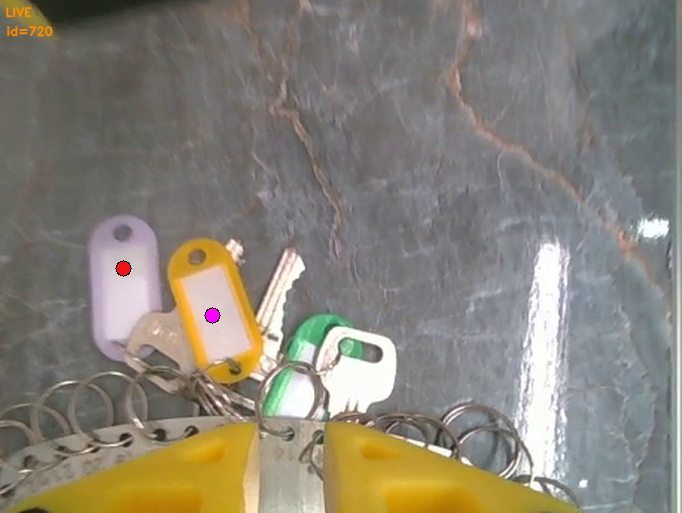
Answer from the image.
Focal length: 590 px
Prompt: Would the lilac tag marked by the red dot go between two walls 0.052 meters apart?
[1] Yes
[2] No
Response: [1]

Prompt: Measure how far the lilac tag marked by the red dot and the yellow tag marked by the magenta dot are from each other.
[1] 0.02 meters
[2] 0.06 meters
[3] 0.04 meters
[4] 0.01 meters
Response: [3]

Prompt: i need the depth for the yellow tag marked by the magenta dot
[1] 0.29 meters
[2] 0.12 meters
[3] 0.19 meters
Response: [3]

